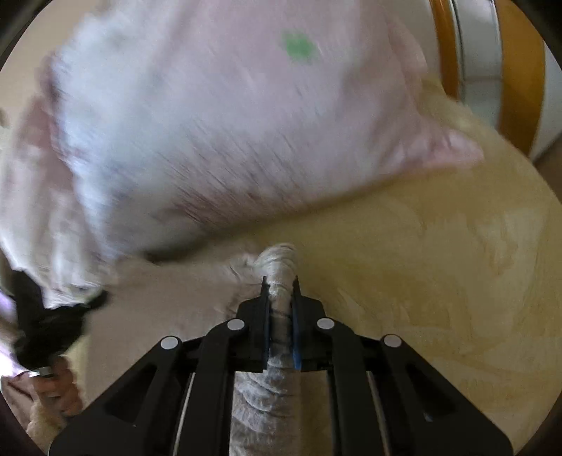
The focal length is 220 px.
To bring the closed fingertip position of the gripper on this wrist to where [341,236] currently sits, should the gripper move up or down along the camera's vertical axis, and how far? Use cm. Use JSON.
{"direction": "up", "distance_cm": 3.0}

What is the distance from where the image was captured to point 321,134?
0.448 ft

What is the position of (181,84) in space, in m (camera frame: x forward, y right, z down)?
(0.115, -0.070, -0.101)

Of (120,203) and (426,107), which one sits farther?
(426,107)

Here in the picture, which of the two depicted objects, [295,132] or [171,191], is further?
[171,191]

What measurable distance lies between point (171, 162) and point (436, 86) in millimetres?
415

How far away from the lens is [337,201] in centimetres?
18.5

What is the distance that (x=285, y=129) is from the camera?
13.3 cm

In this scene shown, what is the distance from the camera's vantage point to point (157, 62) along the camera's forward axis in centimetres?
10.4

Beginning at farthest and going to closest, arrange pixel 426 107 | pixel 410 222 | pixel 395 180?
pixel 426 107
pixel 395 180
pixel 410 222

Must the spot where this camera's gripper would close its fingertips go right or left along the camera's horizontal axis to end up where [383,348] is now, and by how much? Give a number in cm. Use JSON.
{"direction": "right", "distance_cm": 3.5}

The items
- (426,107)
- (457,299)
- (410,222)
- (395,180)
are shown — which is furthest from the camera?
(426,107)

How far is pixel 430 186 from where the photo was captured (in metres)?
0.157

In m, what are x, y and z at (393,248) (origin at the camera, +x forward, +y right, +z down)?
(0.143, 0.083, 0.015)

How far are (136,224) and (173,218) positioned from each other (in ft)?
0.158

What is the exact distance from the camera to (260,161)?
0.146m

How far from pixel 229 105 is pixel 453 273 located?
0.631 ft

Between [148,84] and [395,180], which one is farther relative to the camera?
[395,180]

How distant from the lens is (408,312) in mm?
115

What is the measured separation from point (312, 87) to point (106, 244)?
0.269 metres

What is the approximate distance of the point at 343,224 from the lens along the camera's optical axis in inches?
6.74

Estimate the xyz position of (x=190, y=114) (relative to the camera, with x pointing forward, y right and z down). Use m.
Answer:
(0.126, -0.063, -0.079)

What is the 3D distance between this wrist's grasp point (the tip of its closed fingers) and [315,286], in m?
0.033

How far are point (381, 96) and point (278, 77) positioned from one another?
8.3 cm

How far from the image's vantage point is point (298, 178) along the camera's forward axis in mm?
157

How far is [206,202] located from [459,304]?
0.203 metres

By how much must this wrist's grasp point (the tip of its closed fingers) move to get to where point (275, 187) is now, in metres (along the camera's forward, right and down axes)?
(0.032, -0.005, -0.067)
